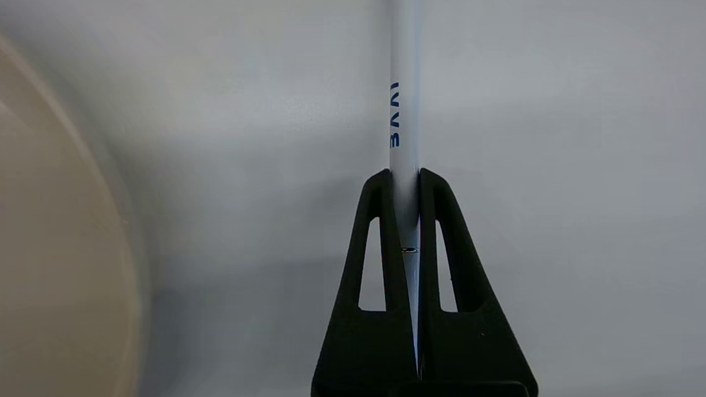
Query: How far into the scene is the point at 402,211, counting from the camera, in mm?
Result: 135 millimeters
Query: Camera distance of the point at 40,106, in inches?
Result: 6.9 inches
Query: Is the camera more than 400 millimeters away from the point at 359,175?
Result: no
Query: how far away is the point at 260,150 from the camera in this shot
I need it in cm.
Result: 19.1 centimeters
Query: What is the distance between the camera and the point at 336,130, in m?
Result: 0.192 meters
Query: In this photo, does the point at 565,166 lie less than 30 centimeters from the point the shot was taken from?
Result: yes
